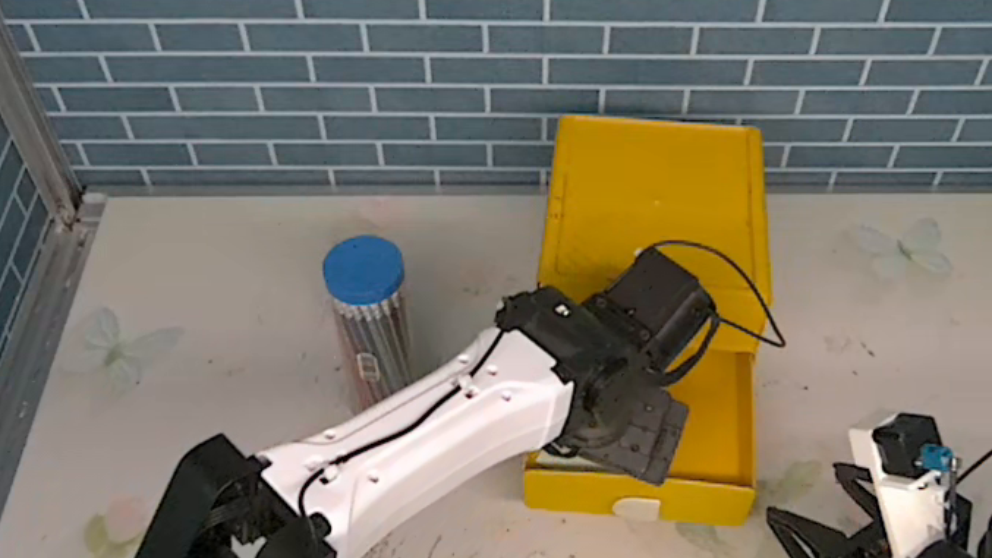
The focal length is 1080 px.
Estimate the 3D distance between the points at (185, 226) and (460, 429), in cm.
75.6
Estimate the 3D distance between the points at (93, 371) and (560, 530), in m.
0.500
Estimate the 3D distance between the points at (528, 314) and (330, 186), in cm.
69.5
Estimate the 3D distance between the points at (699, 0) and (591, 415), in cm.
57.5
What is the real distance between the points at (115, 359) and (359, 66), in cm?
39.2
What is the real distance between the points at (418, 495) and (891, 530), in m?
0.302
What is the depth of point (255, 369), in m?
1.097
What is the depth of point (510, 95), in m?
1.172
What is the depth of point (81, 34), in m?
1.105
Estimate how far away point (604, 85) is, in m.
1.162
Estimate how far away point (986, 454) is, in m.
0.623
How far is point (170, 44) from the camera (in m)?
1.114
